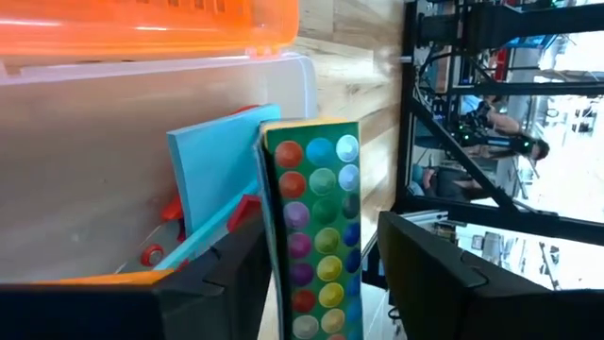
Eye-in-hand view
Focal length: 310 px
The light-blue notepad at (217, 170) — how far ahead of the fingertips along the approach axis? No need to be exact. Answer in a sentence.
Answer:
The along-axis distance from the fingertips to the light-blue notepad at (217, 170) works out to 2 in.
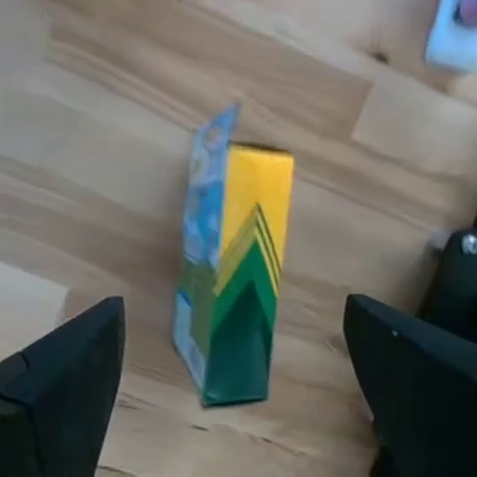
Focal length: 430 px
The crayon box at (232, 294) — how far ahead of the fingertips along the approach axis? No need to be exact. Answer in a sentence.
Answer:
The along-axis distance from the fingertips to the crayon box at (232, 294) works out to 2 in.
